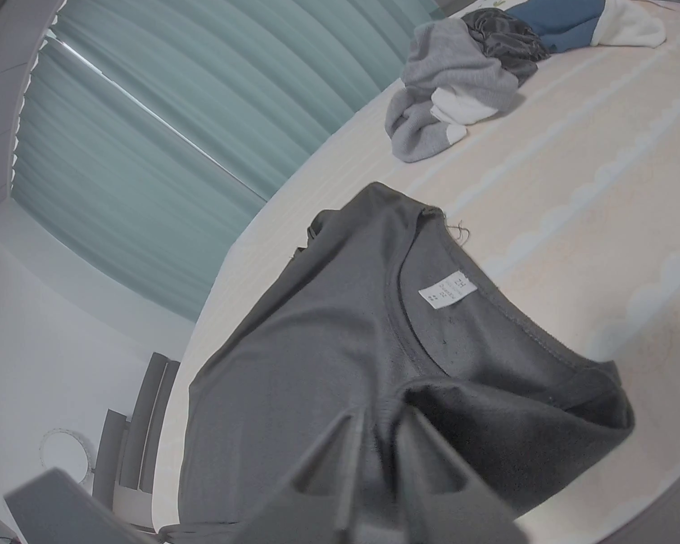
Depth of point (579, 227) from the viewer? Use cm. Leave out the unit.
9.5

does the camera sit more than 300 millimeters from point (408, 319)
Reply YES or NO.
NO

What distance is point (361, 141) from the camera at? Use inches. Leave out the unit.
21.6

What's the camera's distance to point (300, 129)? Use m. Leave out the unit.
1.299

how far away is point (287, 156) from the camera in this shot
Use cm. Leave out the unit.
140.2

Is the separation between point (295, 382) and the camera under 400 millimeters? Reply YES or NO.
YES

